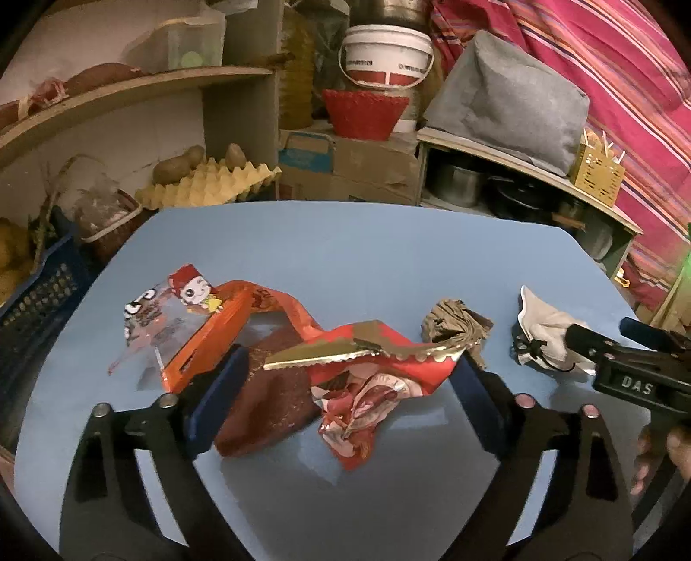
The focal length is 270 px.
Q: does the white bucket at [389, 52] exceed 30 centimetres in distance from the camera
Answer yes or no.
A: yes
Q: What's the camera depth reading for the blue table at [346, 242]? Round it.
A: 28 centimetres
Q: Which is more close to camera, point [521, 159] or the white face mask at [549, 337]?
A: the white face mask at [549, 337]
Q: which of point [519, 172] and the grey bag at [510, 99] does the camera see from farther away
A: point [519, 172]
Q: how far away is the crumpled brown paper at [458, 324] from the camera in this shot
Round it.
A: 16 centimetres
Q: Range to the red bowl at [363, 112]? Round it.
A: 56 centimetres
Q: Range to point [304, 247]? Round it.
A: 27 centimetres
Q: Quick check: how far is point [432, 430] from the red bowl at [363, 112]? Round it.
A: 64 centimetres
